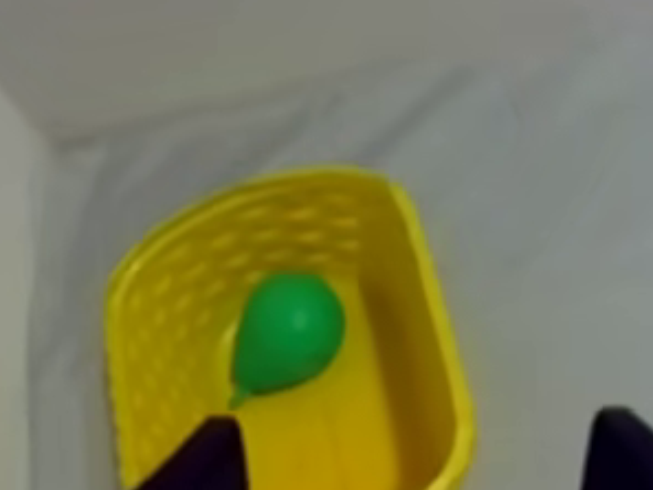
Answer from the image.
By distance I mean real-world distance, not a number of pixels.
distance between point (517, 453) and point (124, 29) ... 428 millimetres
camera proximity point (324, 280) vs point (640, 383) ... point (640, 383)
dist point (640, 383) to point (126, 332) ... 321 millimetres
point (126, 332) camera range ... 509 millimetres
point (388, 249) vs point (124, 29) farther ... point (124, 29)
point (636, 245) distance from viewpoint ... 551 millimetres
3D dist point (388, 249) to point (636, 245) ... 173 millimetres
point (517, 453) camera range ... 504 millimetres
